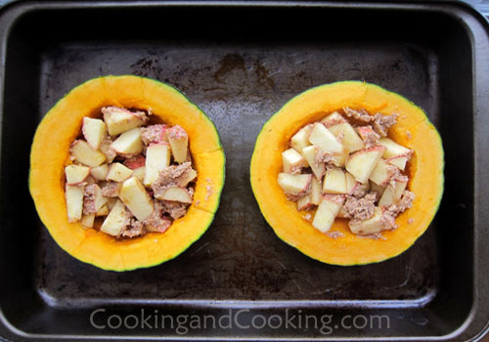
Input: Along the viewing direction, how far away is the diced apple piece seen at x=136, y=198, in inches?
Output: about 16.7 inches
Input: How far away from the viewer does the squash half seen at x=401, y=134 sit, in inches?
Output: about 17.1 inches
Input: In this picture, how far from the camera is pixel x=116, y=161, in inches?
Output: about 17.3 inches
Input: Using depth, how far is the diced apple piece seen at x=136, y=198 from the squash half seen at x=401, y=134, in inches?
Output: about 8.0 inches
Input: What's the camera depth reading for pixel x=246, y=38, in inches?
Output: about 19.7 inches
